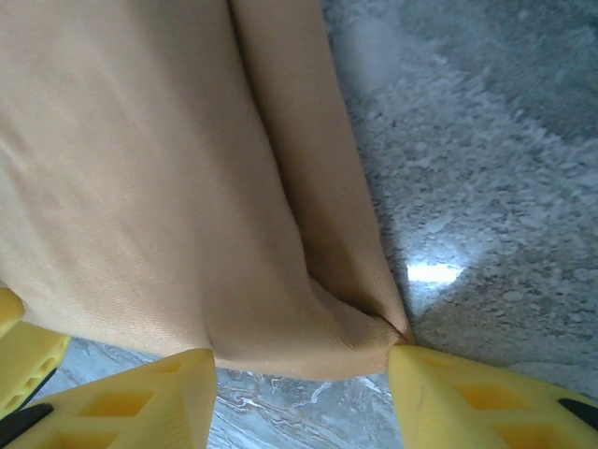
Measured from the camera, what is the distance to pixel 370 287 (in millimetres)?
85

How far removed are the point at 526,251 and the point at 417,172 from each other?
0.024 metres

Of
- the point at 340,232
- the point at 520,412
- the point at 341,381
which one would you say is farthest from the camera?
the point at 341,381

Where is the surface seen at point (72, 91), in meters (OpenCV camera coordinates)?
(-0.056, -0.033, 0.089)

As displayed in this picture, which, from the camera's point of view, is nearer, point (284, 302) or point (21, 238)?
point (284, 302)

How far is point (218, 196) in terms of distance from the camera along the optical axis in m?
0.081

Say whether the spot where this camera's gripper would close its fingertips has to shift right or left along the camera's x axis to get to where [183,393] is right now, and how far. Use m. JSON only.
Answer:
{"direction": "left", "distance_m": 0.024}

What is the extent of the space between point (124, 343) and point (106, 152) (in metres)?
0.073

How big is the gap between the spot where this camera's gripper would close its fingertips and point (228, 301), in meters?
0.025

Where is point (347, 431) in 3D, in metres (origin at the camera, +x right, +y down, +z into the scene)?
(0.016, 0.071, 0.125)

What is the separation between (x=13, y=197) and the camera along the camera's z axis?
0.398 feet

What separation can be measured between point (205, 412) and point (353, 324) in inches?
1.60

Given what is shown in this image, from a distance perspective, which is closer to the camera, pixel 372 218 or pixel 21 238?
pixel 372 218

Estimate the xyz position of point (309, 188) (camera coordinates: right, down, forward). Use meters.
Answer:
(0.002, -0.008, 0.080)

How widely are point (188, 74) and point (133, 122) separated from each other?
2.2 cm

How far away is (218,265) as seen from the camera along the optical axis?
0.303 feet

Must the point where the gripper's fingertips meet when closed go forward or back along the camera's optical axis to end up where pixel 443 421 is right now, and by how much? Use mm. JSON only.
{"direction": "back", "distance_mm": 30}

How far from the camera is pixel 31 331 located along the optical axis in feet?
0.641

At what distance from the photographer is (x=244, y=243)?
0.085 metres

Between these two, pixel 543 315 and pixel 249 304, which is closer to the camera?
pixel 543 315

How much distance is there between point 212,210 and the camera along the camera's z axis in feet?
0.275

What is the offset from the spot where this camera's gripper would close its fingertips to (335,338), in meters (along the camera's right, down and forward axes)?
(0.008, -0.008, -0.006)

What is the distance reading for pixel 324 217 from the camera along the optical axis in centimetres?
8.2

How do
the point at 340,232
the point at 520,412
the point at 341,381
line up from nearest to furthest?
the point at 520,412 → the point at 340,232 → the point at 341,381

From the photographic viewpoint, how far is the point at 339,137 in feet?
0.240

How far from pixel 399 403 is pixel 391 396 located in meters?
0.017

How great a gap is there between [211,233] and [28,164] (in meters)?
0.069
